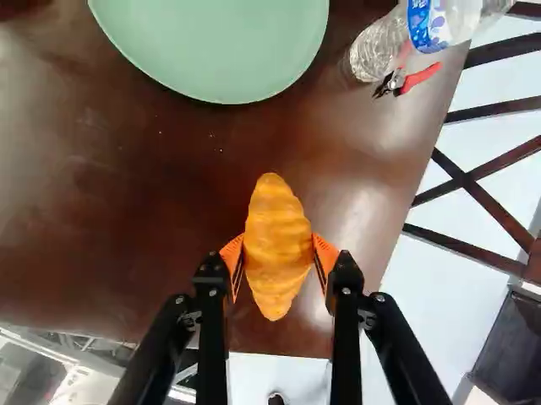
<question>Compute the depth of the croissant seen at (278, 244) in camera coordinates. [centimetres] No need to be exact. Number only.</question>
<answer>16</answer>
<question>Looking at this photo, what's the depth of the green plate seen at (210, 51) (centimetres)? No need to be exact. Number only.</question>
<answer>22</answer>
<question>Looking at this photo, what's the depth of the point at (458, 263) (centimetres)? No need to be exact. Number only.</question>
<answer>151</answer>
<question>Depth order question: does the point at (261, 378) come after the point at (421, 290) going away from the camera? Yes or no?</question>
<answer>no</answer>
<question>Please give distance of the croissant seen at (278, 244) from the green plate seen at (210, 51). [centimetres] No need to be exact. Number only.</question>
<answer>23</answer>
